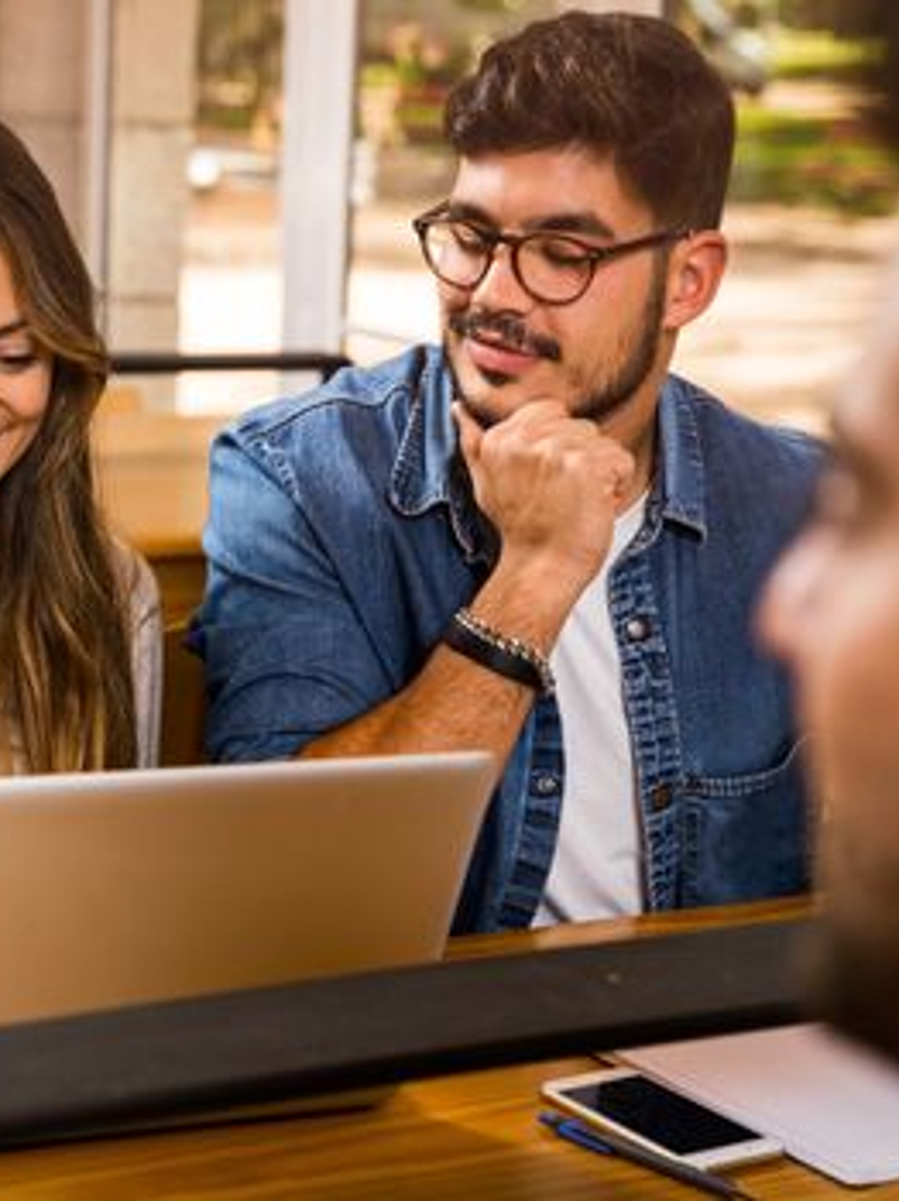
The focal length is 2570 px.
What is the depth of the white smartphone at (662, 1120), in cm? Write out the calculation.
Edge pixels: (542, 1088), (782, 1151)
Real span across the line of sight ≈ 14.4 cm
Span in pixels = √((782 − 542)² + (1151 − 1088)²) = 248 px
Depth = focal length × real span ÷ span in pixels = 2570 × 14.4 ÷ 248 = 149.2 cm
